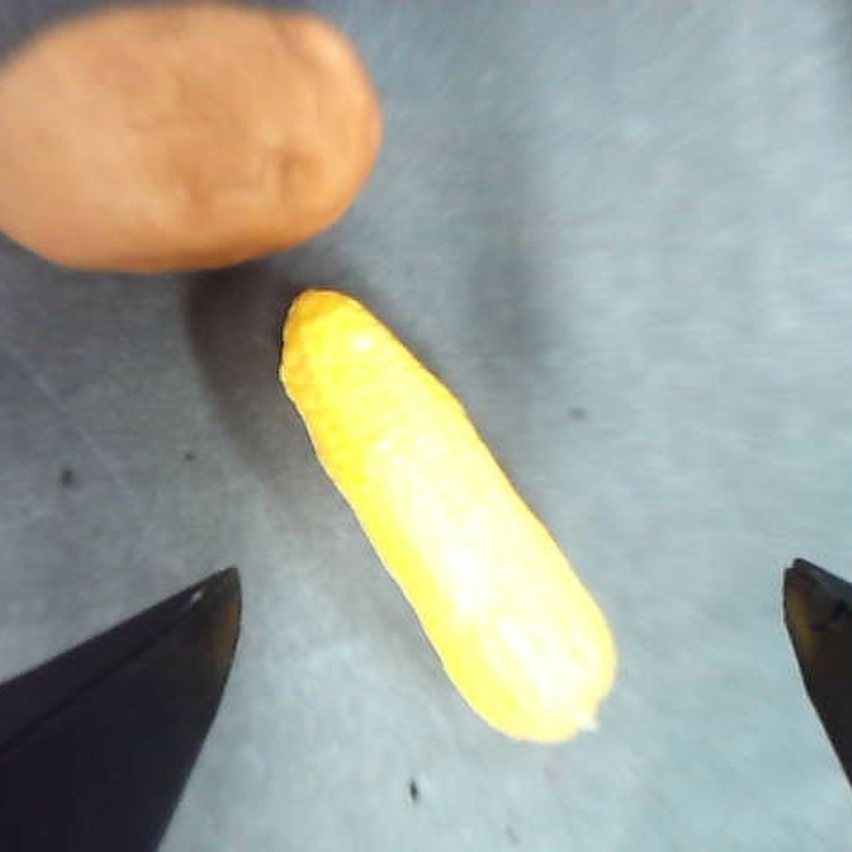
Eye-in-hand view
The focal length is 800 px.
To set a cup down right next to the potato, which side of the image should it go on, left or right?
left
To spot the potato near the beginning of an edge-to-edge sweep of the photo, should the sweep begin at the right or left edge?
left
